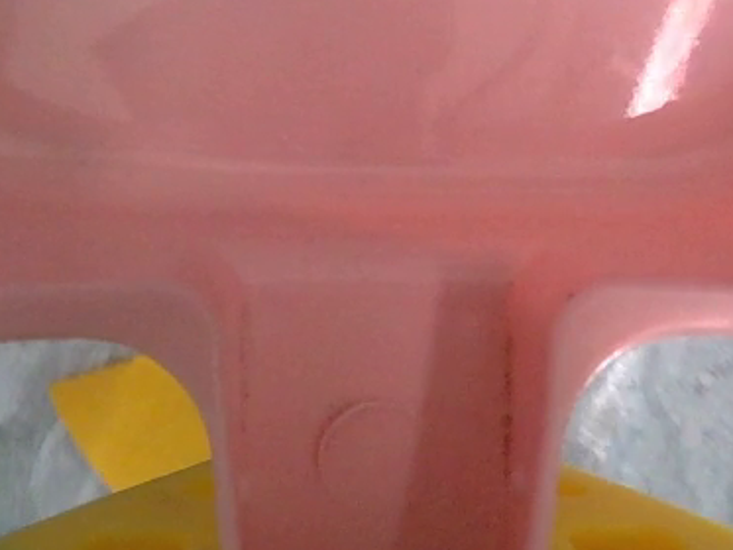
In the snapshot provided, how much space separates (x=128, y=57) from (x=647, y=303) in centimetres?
6.1

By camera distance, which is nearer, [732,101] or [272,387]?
[272,387]

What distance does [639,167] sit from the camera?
8.4 centimetres

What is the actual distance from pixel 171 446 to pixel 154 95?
0.08 meters

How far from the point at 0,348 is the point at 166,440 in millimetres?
35

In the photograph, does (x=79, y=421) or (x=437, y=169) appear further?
(x=79, y=421)

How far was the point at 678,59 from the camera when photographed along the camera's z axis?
0.09 metres

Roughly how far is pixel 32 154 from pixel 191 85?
0.74 inches

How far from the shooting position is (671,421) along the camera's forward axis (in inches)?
5.85

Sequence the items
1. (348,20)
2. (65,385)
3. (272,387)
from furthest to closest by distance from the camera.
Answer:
(65,385), (348,20), (272,387)

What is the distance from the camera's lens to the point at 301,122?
3.40 inches

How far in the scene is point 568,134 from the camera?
3.40 inches

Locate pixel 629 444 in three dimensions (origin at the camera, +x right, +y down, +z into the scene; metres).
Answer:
(0.050, 0.032, 0.150)

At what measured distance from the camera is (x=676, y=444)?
150 millimetres

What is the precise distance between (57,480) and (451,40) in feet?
0.38

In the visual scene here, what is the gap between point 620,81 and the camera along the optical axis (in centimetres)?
8.6

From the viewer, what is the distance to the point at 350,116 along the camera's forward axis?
8.6cm

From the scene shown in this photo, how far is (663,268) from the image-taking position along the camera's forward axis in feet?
0.20

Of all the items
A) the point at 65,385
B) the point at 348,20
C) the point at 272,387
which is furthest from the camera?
the point at 65,385

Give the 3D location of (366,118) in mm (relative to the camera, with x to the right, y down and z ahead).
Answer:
(0, -18, 86)

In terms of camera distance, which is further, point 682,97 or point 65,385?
point 65,385

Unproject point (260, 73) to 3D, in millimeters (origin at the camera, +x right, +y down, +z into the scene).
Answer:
(-12, -23, 85)

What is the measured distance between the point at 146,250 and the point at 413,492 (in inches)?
1.11
